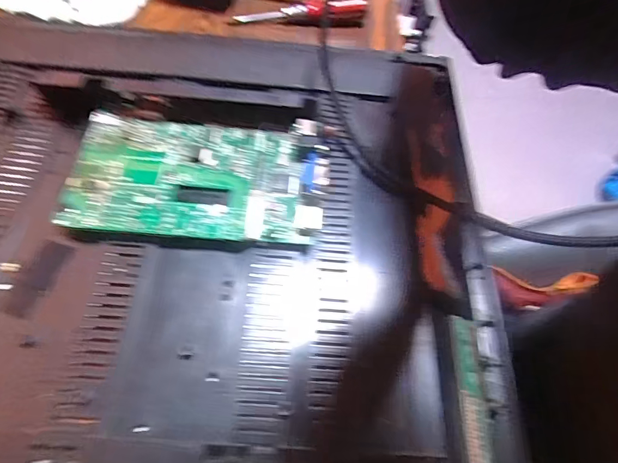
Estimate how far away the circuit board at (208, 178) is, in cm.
24.9
